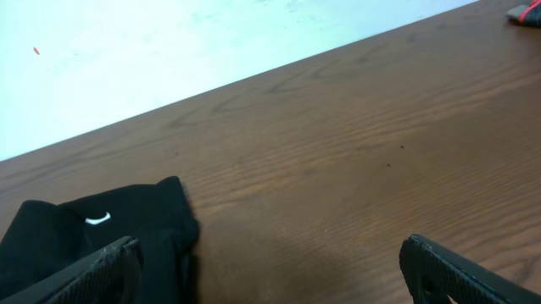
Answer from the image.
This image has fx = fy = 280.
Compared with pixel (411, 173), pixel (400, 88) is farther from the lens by 14.2 centimetres.
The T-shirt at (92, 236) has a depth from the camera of 28.6 centimetres.
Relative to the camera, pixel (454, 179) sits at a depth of 29.0 centimetres.
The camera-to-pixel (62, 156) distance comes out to 51.1 centimetres.
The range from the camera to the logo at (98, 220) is 30.7 centimetres.
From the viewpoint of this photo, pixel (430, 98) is 41.4 centimetres away.
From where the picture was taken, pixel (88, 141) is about 53.5 centimetres away.
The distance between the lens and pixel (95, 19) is 47.3 centimetres.
